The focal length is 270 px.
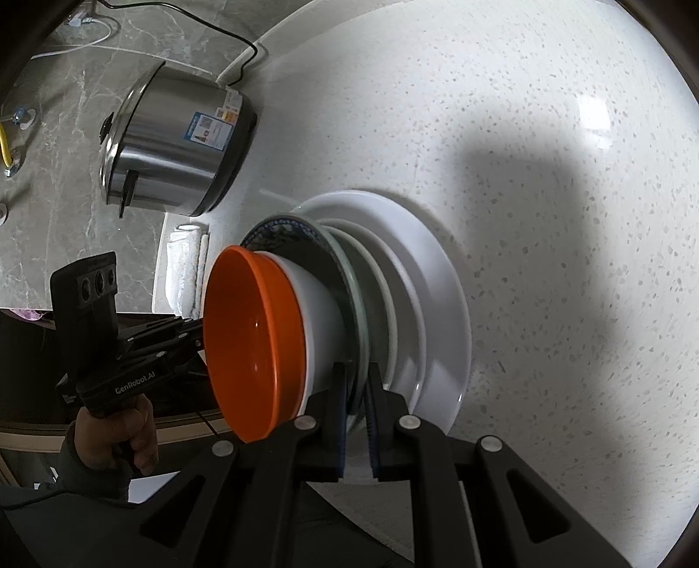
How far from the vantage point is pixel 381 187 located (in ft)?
0.572

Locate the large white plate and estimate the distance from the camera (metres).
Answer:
(450,315), 0.133 metres

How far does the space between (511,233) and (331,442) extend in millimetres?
129

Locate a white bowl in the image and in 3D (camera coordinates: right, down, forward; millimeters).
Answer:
(318,315), at (-14, 7, 122)

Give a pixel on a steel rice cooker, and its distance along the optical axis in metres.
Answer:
(174, 148), 0.243 metres

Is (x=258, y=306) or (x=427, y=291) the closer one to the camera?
(x=427, y=291)

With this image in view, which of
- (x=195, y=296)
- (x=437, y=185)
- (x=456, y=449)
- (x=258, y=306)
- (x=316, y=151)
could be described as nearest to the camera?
(x=456, y=449)

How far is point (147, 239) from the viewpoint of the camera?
16.57 inches

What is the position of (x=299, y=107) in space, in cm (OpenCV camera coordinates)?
(-5.9, -23.0, 25.0)

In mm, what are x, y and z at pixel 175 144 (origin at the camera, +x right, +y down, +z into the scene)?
(-220, -199, 240)

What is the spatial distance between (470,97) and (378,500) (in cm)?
30.3

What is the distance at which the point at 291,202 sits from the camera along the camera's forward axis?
0.244 metres

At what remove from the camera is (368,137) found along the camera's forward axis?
183mm

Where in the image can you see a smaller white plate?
(389, 307)

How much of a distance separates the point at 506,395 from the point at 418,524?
0.100 m

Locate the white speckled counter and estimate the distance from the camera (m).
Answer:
(545,196), 0.104 m

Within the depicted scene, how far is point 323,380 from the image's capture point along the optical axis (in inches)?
4.56

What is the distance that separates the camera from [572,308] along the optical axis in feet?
0.317

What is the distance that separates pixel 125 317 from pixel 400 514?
317mm

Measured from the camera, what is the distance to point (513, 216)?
0.385 feet

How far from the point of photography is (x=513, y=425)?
11.2 cm

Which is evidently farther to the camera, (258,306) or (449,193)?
(258,306)
